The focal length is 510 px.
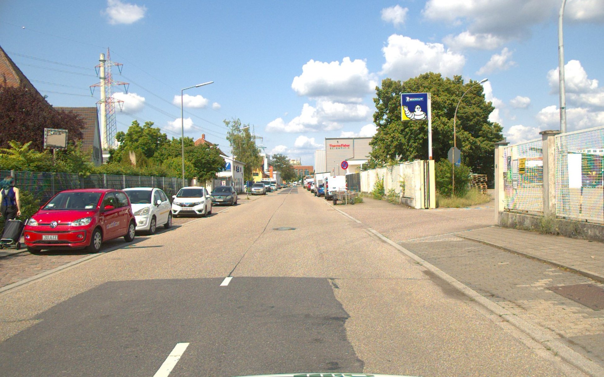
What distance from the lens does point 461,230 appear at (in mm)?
15043

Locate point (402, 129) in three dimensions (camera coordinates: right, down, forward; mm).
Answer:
(10368, -5802, 54909)

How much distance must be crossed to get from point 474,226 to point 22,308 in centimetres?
1303

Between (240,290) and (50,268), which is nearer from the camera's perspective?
(240,290)

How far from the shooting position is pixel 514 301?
21.7 feet

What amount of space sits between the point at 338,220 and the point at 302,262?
10.6 meters

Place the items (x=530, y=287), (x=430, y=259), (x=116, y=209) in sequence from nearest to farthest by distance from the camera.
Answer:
(x=530, y=287) → (x=430, y=259) → (x=116, y=209)

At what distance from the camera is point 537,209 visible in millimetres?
13694

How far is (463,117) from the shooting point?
5523 cm

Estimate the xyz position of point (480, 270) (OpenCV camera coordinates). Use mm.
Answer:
(2978, 1401, 8728)

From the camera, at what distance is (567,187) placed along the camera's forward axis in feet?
39.7

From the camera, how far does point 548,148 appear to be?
12.7 meters

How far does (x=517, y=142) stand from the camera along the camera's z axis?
14.9 metres

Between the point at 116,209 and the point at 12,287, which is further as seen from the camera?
the point at 116,209

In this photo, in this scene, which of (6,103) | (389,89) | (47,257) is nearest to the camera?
(47,257)

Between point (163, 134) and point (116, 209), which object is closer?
point (116, 209)

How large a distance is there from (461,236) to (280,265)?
608 cm

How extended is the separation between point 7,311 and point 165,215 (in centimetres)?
1193

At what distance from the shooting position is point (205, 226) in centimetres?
1957

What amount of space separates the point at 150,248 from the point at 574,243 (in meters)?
9.92

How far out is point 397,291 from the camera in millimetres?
7307

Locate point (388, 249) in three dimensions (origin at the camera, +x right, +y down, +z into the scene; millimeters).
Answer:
(1908, 1431, 11855)

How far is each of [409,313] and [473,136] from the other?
51027 mm
